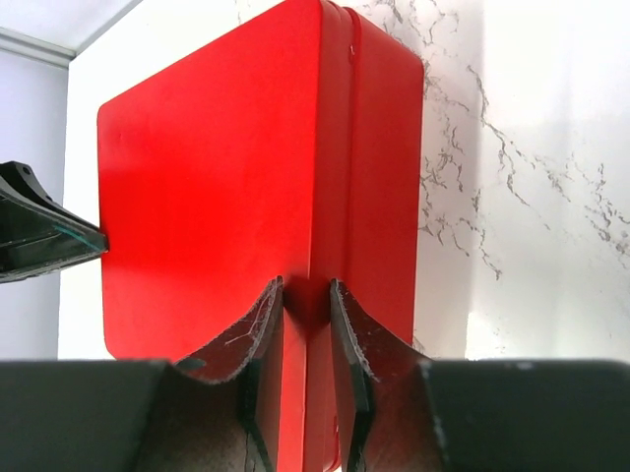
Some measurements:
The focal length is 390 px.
Query: Depth comparison between the spot at pixel (368, 108) and the spot at pixel (123, 425): which is farther?
Result: Probably the spot at pixel (368, 108).
Query: Which one is more in the foreground, the spot at pixel (114, 290) or the spot at pixel (262, 62)?
Result: Looks like the spot at pixel (262, 62).
Query: How far back from the lens is the spot at pixel (20, 179)?
Result: Roughly 13 inches.
Query: How far back from the lens is the spot at pixel (522, 29)?
Result: It's roughly 6 inches from the lens.
